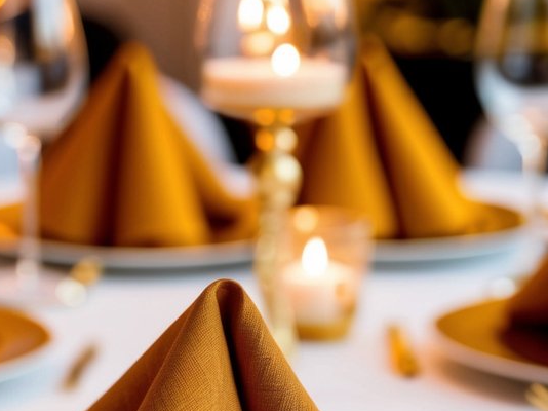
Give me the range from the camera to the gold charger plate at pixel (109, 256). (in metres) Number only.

1.78

